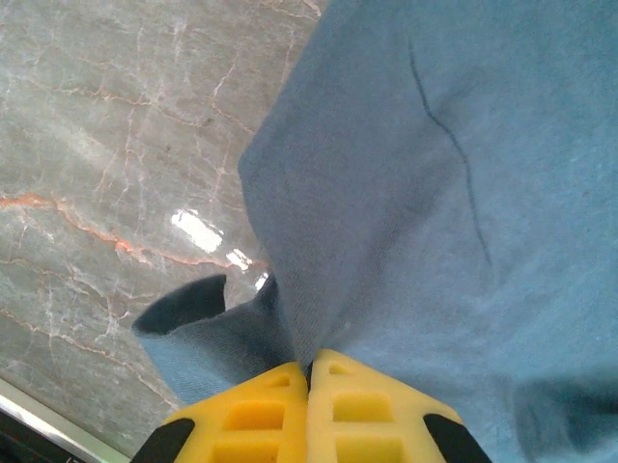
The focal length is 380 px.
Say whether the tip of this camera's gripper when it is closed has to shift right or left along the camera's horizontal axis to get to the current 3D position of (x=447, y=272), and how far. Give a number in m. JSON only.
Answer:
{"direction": "right", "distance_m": 0.066}

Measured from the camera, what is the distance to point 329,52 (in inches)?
6.19

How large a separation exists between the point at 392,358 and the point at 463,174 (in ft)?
0.306

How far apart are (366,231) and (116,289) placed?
0.136m

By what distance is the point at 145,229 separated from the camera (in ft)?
0.625

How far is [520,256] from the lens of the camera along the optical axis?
0.569 ft

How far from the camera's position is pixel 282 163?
170 mm

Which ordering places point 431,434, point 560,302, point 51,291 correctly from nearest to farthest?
point 431,434 → point 560,302 → point 51,291

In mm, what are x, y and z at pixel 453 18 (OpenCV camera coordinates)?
(60, -86, 152)

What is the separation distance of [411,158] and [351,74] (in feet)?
0.147

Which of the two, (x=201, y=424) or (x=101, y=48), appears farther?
(x=101, y=48)

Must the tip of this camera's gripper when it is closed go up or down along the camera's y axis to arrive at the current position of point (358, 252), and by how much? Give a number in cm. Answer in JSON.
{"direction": "up", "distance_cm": 2.6}

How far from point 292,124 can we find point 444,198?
0.248ft

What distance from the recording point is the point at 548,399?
19.1cm

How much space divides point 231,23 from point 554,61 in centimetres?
13.4

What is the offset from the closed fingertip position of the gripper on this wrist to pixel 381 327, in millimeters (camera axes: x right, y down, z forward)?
(36, 11, 87)

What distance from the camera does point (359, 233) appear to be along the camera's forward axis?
0.173m

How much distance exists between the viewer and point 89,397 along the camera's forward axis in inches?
9.02

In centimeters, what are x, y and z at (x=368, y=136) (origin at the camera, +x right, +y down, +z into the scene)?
(2.8, -4.2, 16.7)

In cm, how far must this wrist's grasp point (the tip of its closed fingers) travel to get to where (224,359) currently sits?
2.8

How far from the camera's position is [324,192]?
0.170m

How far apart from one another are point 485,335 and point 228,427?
0.154 metres

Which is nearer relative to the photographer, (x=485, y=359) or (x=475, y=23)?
(x=475, y=23)

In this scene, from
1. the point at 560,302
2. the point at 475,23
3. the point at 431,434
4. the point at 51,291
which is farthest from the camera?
the point at 51,291

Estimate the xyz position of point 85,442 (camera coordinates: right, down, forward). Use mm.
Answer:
(-141, 136, 243)

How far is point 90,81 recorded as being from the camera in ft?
0.556
